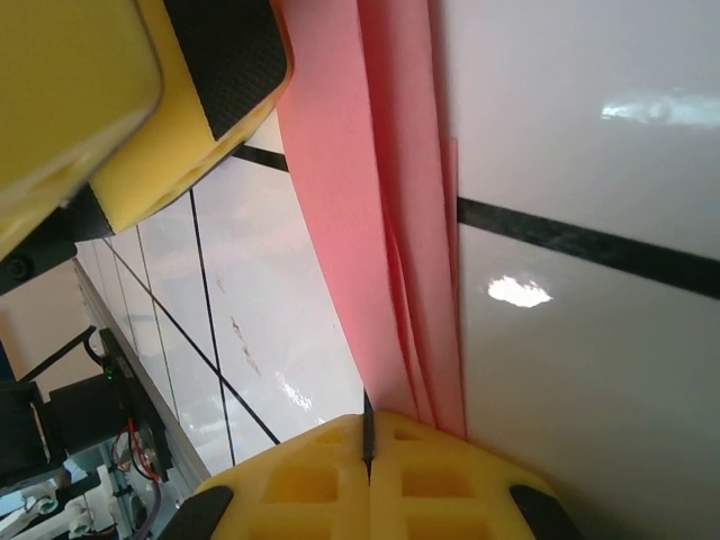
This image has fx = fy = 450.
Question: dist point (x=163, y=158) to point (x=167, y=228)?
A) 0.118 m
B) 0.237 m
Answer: A)

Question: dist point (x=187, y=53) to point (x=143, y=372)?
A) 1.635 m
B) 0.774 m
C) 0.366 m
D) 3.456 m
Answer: C)

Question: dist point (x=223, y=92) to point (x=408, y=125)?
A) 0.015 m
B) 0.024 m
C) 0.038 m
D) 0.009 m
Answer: C)

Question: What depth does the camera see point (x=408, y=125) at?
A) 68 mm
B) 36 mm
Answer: A)

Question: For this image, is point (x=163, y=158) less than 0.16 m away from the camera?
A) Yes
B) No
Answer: A)

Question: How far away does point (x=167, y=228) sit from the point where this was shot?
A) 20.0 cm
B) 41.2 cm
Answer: A)

